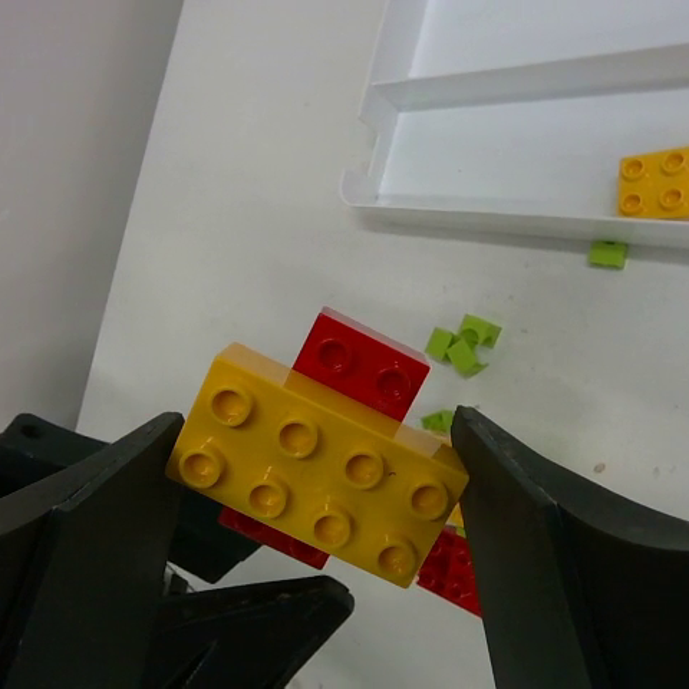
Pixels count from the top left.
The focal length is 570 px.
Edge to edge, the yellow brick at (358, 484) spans 1.3in.
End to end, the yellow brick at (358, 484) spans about 2.3in.
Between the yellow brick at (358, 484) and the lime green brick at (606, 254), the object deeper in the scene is the lime green brick.
